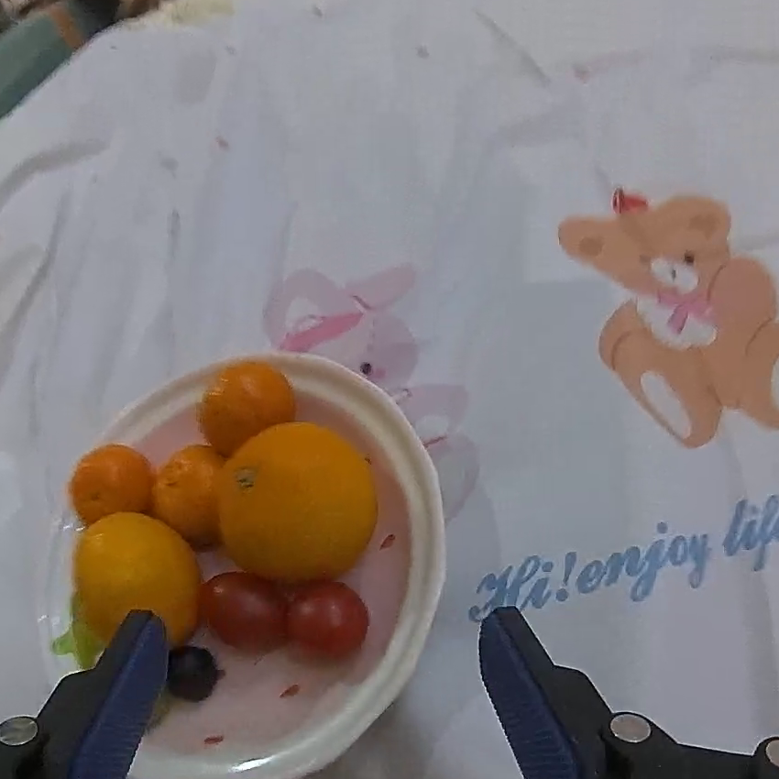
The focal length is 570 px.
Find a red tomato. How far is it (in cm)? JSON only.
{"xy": [327, 622], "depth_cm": 19.8}
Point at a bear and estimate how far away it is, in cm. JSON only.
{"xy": [699, 341], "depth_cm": 19.3}
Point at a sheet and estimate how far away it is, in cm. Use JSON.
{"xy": [719, 254], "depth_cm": 20.0}
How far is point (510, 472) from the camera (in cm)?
20.8
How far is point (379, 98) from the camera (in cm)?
33.8
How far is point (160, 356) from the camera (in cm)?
30.8
